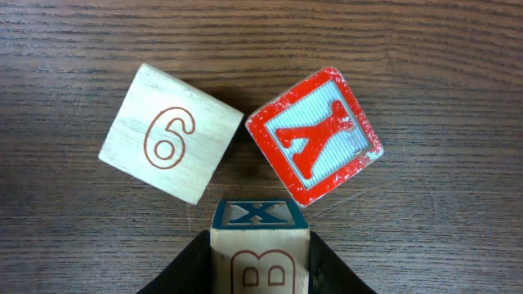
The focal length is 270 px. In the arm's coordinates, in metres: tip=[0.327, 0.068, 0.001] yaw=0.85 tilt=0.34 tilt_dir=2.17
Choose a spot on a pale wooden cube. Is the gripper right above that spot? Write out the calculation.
Pale wooden cube: pixel (175, 126)
Where the gripper would land: (258, 243)
Offset right in the image: about -0.024 m
Offset up in the image: about 0.042 m
Image right, in the arm's axes = (cos(yaw), sin(yaw)) = (cos(0.85), sin(0.85)) = (0.660, 0.751)
Image up, in the arm's axes = (-sin(yaw), cos(yaw)) = (-0.751, 0.660)
Move = offset right * image right + offset up * image up = -0.024 * (0.660, 0.751) + 0.042 * (-0.751, 0.660) = (-0.047, 0.010) m
Target = tip + move = (0.327, 0.068) + (-0.047, 0.010) = (0.280, 0.078) m
Distance to move = sqrt((-0.047)^2 + 0.010^2) = 0.048 m
Lined up (within 0.02 m)? 0.048 >= 0.02, so no
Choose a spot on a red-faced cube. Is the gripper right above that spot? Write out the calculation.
Red-faced cube: pixel (311, 131)
Where the gripper would land: (258, 243)
Offset right in the image: about 0.013 m
Offset up in the image: about 0.041 m
Image right, in the arm's axes = (cos(yaw), sin(yaw)) = (cos(0.85), sin(0.85)) = (0.660, 0.751)
Image up, in the arm's axes = (-sin(yaw), cos(yaw)) = (-0.751, 0.660)
Move = offset right * image right + offset up * image up = 0.013 * (0.660, 0.751) + 0.041 * (-0.751, 0.660) = (-0.022, 0.037) m
Target = tip + move = (0.327, 0.068) + (-0.022, 0.037) = (0.305, 0.105) m
Distance to move = sqrt((-0.022)^2 + 0.037^2) = 0.043 m
Lined up (within 0.02 m)? 0.043 >= 0.02, so no
